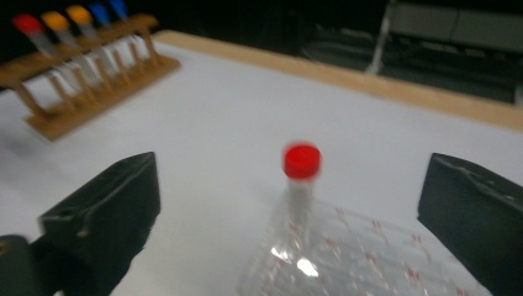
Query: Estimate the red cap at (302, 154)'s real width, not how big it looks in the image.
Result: 1.9 cm or so.
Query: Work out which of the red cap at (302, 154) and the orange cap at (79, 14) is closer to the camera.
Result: The red cap, I think.
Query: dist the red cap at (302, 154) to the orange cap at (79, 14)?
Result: About 39.0 cm apart.
